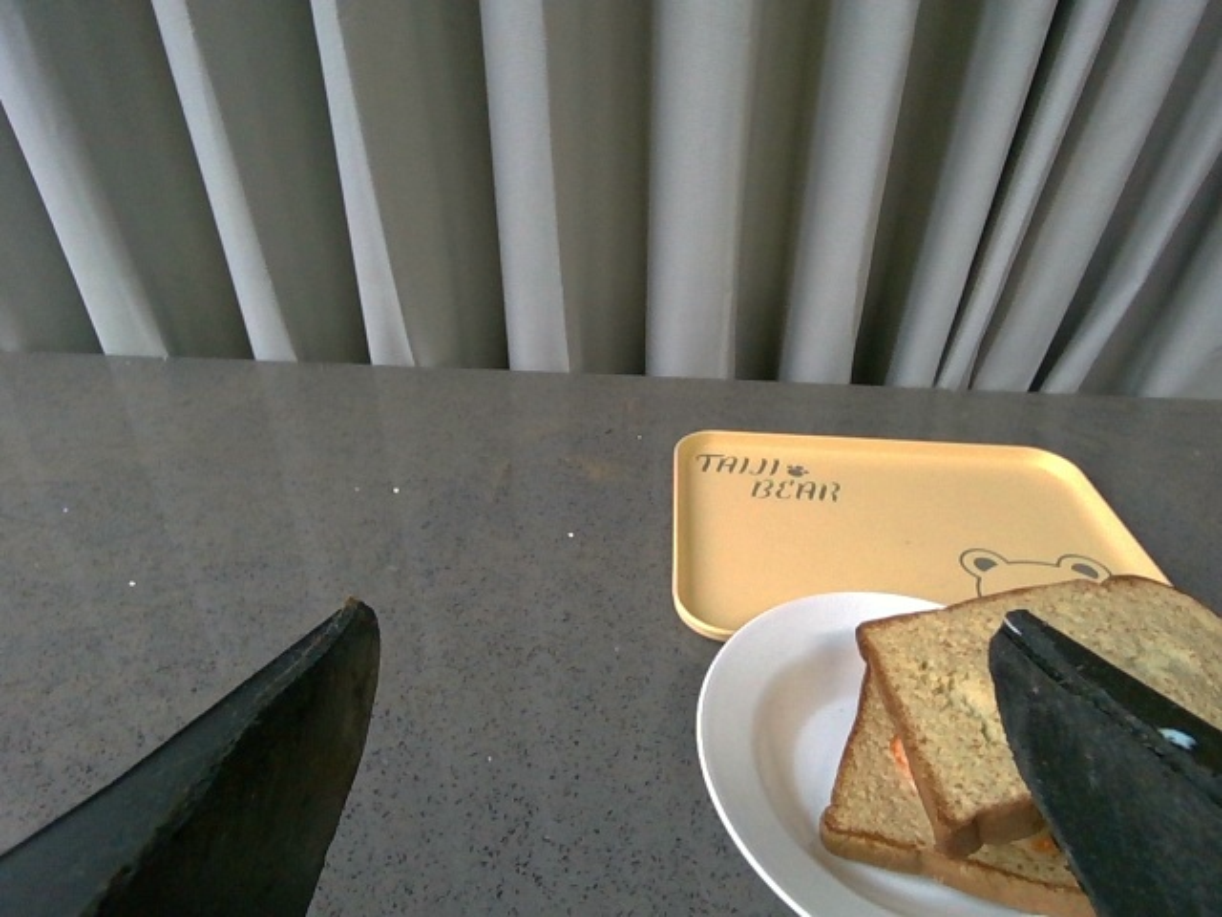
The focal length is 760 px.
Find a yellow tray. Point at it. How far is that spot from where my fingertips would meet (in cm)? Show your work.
Where the fingertips would meet: at (676, 629), depth ≈ 10.2 cm
Yellow tray: at (783, 516), depth ≈ 52.9 cm
Ahead = object depth - fingertip depth = 52.9 - 10.2 = 42.7 cm
Right of the fingertips ≈ 11.2 cm
Down from the fingertips ≈ 1.2 cm
Distance = sqrt(ahead^2 + right^2 + down^2) = sqrt(42.7^2 + 11.2^2 + 1.2^2) = 44.2 cm
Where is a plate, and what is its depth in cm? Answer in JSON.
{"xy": [778, 696], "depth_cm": 37.9}
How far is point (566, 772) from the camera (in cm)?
35.7
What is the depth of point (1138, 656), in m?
0.328
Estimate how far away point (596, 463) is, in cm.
59.5
